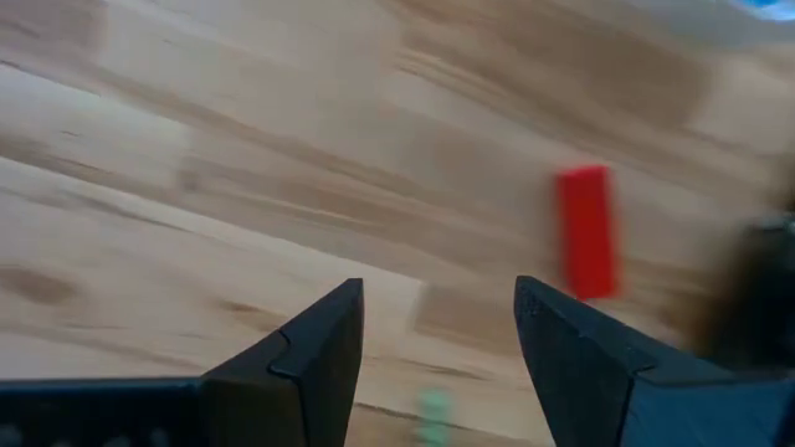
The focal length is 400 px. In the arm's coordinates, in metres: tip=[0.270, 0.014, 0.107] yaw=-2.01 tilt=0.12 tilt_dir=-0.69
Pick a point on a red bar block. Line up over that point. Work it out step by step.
Red bar block: at (584, 181)
Where the gripper would land: (418, 205)
Gap right in the image ≈ 0.093 m
Gap up in the image ≈ 0.014 m
Image right, in the arm's axes = (cos(yaw), sin(yaw)) = (cos(-2.01), sin(-2.01)) = (-0.425, -0.905)
Image up, in the arm's axes = (-sin(yaw), cos(yaw)) = (0.905, -0.425)
Move = gap right · image right + gap up · image up = 0.093 · (-0.425, -0.905) + 0.014 · (0.905, -0.425) = (-0.027, -0.090) m
Target = tip + move = (0.270, 0.014) + (-0.027, -0.090) = (0.243, -0.076) m
Length of the move = √((-0.027)² + (-0.090)²) = 0.094 m
Lined up already (within 0.02 m)? 0.094 ≥ 0.02, so no
